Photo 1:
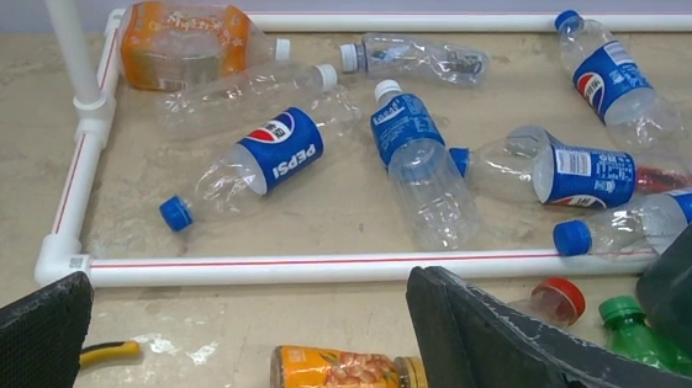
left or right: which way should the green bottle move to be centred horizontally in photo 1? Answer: left
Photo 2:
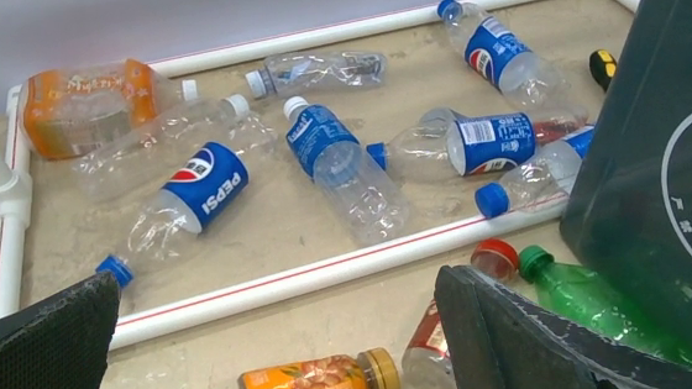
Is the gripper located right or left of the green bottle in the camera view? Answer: left
